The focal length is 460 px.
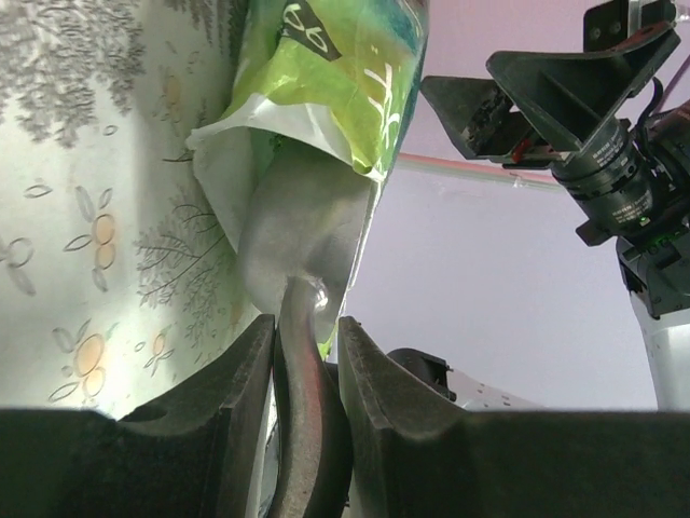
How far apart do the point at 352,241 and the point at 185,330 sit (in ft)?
0.299

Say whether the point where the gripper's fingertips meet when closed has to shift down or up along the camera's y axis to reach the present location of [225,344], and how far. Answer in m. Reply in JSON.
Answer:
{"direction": "down", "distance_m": 0.026}

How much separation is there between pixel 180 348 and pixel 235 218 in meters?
0.060

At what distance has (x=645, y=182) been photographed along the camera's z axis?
37.5 cm

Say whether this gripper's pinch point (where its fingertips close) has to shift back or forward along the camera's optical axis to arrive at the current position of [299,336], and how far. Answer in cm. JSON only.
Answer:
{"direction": "back", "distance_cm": 2.5}

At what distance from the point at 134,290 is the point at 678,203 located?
41.1 cm

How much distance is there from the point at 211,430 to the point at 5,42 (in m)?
0.090

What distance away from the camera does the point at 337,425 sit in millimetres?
102

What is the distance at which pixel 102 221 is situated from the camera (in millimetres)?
129

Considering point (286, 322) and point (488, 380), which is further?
point (488, 380)

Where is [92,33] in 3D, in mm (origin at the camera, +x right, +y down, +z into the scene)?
(-66, -58, 116)

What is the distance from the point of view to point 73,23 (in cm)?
10.9

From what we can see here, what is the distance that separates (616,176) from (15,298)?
395 mm

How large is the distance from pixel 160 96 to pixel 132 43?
0.021 meters

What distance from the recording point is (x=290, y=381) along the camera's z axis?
0.113 metres

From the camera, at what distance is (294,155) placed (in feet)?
0.536

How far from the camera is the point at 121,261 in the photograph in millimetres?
140

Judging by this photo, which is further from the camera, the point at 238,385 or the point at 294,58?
the point at 294,58

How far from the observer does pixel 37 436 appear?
0.100 feet

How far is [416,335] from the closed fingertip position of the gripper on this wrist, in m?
0.718

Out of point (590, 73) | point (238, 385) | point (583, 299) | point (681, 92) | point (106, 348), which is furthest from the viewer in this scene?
point (583, 299)

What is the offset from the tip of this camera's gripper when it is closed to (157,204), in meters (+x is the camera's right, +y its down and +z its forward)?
(-0.054, -0.040, 0.011)

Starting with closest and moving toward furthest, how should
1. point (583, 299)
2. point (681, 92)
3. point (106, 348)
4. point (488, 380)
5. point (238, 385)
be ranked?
point (238, 385) < point (106, 348) < point (681, 92) < point (583, 299) < point (488, 380)

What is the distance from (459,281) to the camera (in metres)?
0.799

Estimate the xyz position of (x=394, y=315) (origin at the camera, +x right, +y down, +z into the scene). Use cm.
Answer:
(8.6, 10.1, 83.6)

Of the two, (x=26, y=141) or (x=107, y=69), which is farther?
(x=107, y=69)

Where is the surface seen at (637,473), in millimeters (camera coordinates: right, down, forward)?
(20, 14, 32)
